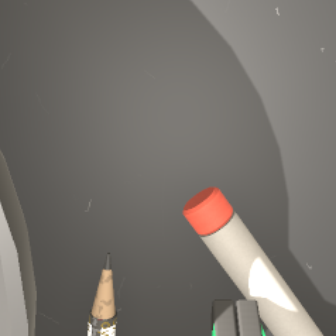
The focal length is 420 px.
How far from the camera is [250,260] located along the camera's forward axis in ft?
0.414

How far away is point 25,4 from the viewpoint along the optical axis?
0.407ft

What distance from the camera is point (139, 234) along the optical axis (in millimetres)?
138

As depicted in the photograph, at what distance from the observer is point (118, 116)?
0.130 m

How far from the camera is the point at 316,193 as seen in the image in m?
0.136

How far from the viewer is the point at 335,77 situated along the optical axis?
0.129 m

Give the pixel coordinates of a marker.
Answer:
(267, 292)
